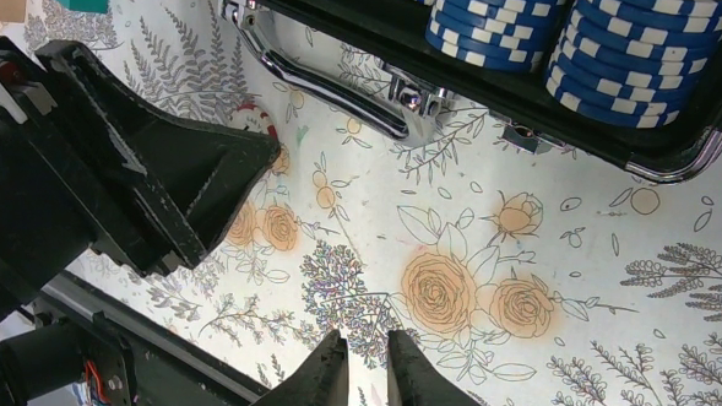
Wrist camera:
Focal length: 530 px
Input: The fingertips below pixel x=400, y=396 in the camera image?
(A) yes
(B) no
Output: (B) no
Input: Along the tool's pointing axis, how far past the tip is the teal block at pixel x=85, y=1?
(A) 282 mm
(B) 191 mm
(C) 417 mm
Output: (A) 282 mm
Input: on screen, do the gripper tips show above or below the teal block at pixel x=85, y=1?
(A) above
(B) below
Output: (B) below
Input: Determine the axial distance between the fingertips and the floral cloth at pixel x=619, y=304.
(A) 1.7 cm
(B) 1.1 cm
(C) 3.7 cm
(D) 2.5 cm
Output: (C) 3.7 cm
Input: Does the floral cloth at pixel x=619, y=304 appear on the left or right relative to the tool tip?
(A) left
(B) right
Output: (B) right
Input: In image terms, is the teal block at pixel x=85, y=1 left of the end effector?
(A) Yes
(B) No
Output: (A) Yes
